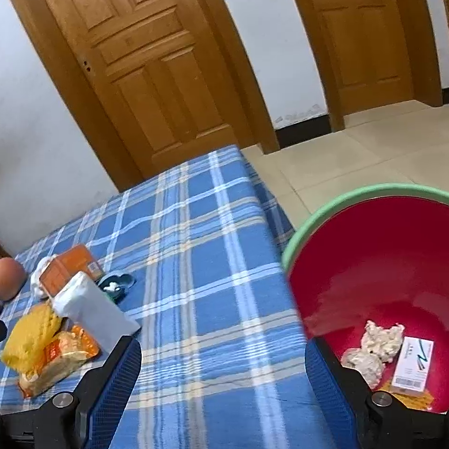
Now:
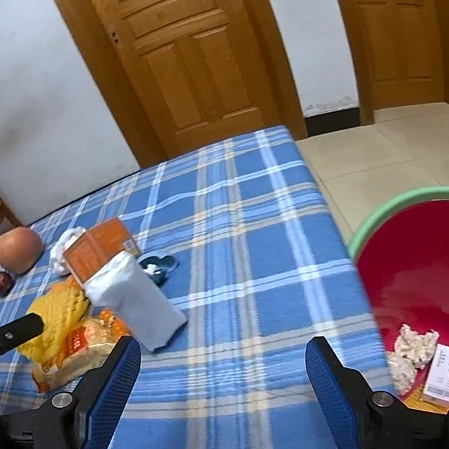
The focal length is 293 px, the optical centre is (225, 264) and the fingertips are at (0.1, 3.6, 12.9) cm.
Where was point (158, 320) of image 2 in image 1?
[112, 328]
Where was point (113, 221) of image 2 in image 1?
[79, 247]
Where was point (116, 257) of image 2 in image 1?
[75, 276]
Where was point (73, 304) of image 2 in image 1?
[48, 320]
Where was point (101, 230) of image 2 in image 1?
[68, 255]
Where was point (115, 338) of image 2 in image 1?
[83, 346]
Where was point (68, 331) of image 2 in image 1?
[46, 343]
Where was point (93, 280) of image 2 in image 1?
[57, 297]
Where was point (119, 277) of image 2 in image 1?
[76, 293]
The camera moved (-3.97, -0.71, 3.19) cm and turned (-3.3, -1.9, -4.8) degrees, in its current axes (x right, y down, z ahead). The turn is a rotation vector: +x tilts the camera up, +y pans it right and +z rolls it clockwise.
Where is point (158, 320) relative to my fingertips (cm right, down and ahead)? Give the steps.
Same point in image 1: (112, 328)
Lens distortion: too large to triangulate
Depth: about 18.5 cm
Right of the camera: about -4.4 cm
Down from the camera: about 3.6 cm
From the fingertips = (right, down, depth) - fingertips = (-4.4, 3.6, 18.5) - (0.1, 3.6, 12.9) = (-4.5, 0.0, 5.6) cm
Would closing now pinch that exact spot? no
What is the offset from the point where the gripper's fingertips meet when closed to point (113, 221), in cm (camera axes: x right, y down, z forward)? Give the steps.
Same point in image 1: (79, 247)
Lens distortion: too large to triangulate
Depth: about 24.3 cm
Right of the camera: about -9.9 cm
Down from the camera: about -3.8 cm
From the fingertips = (right, down, depth) - fingertips = (-9.9, -3.8, 24.3) - (0.1, 3.6, 12.9) = (-10.0, -7.4, 11.4) cm
Would closing now pinch that exact spot? no
